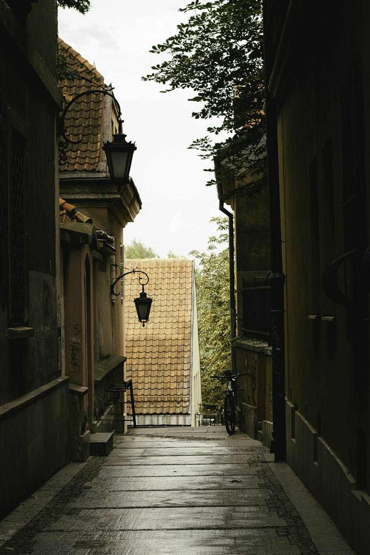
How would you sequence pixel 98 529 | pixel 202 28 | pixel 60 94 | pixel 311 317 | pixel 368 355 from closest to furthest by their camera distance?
pixel 368 355 → pixel 98 529 → pixel 311 317 → pixel 60 94 → pixel 202 28

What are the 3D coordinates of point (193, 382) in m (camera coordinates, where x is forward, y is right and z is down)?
(32.19, 0.32, 4.00)

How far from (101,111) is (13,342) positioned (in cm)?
1170

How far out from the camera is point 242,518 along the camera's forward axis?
762 centimetres

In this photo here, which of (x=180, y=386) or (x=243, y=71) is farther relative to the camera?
(x=180, y=386)

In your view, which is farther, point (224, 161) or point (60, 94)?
point (224, 161)

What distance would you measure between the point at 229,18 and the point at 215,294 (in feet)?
88.7

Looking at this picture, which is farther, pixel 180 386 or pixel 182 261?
pixel 182 261

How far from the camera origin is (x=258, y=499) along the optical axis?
872 cm

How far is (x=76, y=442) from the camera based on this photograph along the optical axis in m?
12.1

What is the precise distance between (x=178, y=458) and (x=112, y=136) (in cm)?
913

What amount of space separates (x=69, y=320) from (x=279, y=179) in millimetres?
3934

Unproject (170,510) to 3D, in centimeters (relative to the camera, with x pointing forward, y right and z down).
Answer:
(807, -14, 223)

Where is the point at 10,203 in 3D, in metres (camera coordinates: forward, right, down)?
(8.77, -1.81, -0.77)

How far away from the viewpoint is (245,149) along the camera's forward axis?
16240 mm

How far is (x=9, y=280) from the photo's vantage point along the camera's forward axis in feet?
27.9

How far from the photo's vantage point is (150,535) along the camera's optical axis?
6895mm

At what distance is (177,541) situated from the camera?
21.8ft

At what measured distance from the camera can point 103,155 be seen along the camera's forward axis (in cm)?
1857

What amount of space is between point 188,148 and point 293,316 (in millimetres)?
5380

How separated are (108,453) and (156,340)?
1747 centimetres

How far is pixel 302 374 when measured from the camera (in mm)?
10654

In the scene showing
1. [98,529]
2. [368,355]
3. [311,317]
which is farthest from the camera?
[311,317]
